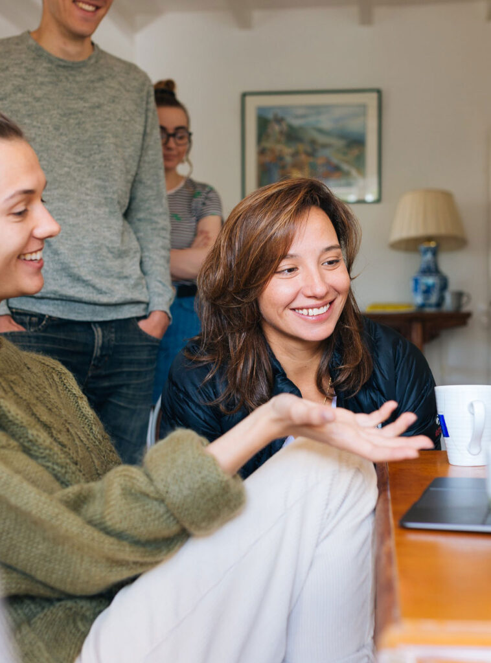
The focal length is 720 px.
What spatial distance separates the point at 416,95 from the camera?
4496mm

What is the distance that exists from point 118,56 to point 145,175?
9.28 ft

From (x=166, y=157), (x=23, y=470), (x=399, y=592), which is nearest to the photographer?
(x=399, y=592)

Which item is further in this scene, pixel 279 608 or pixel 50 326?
pixel 50 326

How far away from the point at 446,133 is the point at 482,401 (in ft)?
12.5

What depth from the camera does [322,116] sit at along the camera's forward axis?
4.55m

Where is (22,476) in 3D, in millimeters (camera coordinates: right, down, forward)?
(-253, 164, 812)

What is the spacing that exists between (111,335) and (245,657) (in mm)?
1016

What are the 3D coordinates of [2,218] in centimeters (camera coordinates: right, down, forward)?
(-38, -17, 110)

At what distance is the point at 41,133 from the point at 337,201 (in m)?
0.74

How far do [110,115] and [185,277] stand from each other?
2.20ft

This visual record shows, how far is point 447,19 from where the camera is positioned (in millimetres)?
4430

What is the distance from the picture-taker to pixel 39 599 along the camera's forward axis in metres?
0.86

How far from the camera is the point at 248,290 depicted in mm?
1500

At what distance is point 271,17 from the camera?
455cm

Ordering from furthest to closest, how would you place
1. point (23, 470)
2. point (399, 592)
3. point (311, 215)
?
1. point (311, 215)
2. point (23, 470)
3. point (399, 592)

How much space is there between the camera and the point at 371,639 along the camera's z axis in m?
0.96

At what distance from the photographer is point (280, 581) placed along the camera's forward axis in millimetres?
869

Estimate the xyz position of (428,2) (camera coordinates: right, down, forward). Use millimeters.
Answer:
(1128, -2027, 4414)

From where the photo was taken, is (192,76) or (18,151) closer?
(18,151)

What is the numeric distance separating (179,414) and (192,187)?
4.12 feet

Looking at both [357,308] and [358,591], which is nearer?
[358,591]

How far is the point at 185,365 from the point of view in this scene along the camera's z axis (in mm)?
1511
